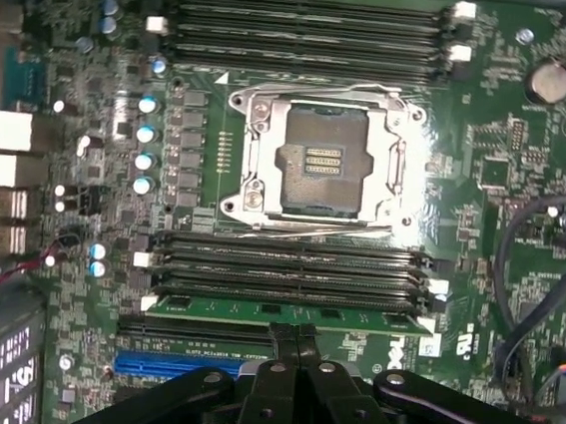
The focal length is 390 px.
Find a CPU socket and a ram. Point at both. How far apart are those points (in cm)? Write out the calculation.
CPU socket: pixel (320, 163), depth ≈ 20.4 cm
Ram: pixel (285, 314), depth ≈ 19.5 cm
Offset across the image ≈ 7.8 cm
Depth offset = 20.4 - 19.5 = 0.9 cm
Total distance = √(offset across the image² + depth offset²) = √(7.8² + 0.9²) = 7.9 cm
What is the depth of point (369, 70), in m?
0.202
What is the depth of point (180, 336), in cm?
20.7
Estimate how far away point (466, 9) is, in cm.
18.6
